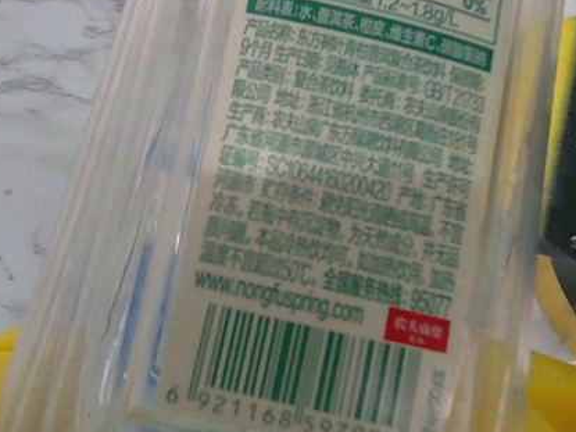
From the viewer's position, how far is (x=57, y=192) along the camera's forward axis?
0.868ft

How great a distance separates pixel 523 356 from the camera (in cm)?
6.5

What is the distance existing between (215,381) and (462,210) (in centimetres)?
3.3

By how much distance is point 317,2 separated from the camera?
62mm

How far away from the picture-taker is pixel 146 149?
0.195ft

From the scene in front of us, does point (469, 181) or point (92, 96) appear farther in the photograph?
point (92, 96)

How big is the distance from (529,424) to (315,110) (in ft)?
0.143

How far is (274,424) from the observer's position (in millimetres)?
56

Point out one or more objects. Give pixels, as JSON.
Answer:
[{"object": "clear green-labelled bottle", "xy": [315, 203]}]

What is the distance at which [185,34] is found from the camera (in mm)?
61

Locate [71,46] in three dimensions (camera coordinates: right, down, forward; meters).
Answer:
(-0.134, -0.105, 0.321)

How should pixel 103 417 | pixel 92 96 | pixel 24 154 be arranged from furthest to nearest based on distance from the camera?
pixel 92 96
pixel 24 154
pixel 103 417

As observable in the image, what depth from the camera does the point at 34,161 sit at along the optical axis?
0.870ft

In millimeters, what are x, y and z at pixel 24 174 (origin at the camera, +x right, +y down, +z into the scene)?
(-131, -20, 258)

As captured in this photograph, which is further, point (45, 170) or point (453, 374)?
point (45, 170)

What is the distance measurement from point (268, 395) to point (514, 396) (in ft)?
0.094

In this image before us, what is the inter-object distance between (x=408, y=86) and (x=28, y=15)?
32.4cm

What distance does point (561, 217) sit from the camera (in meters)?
0.147
